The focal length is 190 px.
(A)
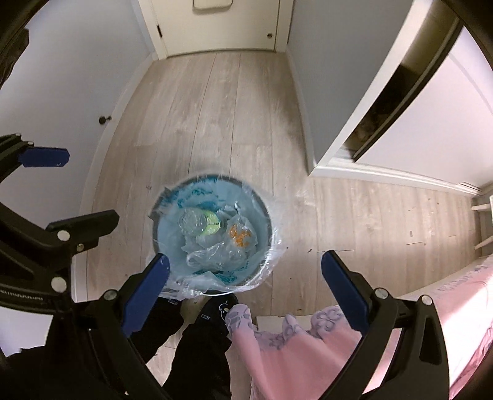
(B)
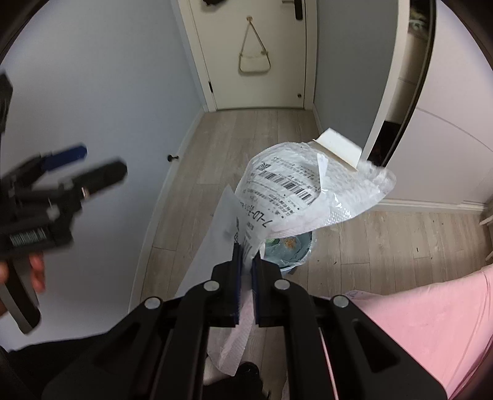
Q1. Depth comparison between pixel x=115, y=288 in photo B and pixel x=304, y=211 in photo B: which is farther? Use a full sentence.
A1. Between pixel x=115, y=288 in photo B and pixel x=304, y=211 in photo B, the one lying at greater depth is pixel x=115, y=288 in photo B.

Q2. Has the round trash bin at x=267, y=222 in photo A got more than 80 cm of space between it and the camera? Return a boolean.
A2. False

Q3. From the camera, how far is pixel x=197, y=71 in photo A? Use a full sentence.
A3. Pixel x=197, y=71 in photo A is at a depth of 86.7 cm.

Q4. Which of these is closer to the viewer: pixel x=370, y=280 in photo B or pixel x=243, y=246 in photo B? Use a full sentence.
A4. Comparing pixel x=370, y=280 in photo B with pixel x=243, y=246 in photo B, the nearer to the camera is pixel x=243, y=246 in photo B.

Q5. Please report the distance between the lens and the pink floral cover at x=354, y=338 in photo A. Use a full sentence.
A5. The distance between the lens and the pink floral cover at x=354, y=338 in photo A is 22.9 cm.

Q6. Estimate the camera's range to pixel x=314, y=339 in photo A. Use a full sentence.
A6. From the lens, pixel x=314, y=339 in photo A is about 27.1 cm away.

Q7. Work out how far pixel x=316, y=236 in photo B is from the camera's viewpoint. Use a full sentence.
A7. The picture puts pixel x=316, y=236 in photo B at a depth of 84.5 cm.

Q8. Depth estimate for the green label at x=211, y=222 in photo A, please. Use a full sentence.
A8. The depth of the green label at x=211, y=222 in photo A is 41.9 cm.

